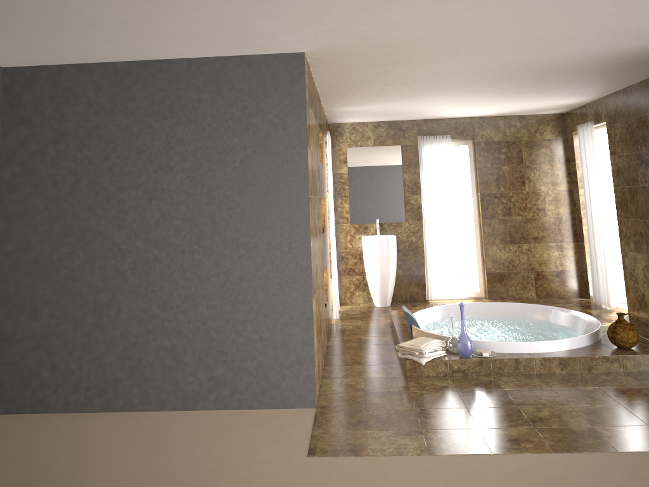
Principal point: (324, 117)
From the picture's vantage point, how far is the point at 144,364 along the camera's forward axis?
3830 mm

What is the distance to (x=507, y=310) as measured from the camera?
600cm

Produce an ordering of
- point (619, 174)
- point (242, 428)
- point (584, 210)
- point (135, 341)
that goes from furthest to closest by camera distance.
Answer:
point (584, 210) > point (619, 174) > point (135, 341) > point (242, 428)

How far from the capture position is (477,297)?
7.53 m

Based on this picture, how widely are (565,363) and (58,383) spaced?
148 inches

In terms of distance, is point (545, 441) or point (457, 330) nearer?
point (545, 441)

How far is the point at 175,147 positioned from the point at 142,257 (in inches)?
32.2

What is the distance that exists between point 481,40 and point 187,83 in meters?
2.20

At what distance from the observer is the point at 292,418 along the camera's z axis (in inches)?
141

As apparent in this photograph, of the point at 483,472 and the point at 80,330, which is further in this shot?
the point at 80,330

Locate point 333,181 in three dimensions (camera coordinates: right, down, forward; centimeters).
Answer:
(12, 90, 776)

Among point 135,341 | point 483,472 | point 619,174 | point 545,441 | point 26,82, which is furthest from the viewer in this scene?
point 619,174

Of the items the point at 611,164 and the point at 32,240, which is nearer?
the point at 32,240

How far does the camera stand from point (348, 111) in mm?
6884

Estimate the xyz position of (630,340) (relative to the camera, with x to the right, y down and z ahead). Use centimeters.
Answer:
(243, 177, 435)

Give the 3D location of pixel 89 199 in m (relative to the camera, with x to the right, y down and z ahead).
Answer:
(-1.73, 0.60, 4.03)

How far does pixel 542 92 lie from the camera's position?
609 cm

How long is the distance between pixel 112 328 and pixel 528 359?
3.15 m

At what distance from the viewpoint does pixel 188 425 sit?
11.5 feet

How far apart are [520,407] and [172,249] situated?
2587mm

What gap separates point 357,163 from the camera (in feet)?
25.5

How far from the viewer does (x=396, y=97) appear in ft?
19.9

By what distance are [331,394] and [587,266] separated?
470 centimetres
